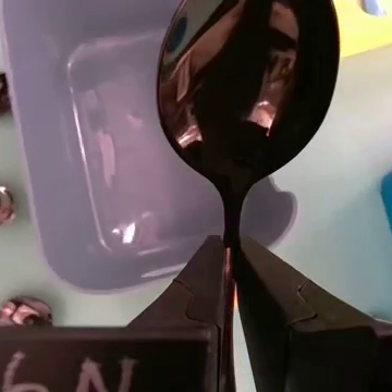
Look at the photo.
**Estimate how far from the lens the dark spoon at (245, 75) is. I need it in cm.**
9.5 cm

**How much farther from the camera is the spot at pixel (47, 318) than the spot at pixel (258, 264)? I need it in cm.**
16.1 cm

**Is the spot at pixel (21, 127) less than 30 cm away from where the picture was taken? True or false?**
true

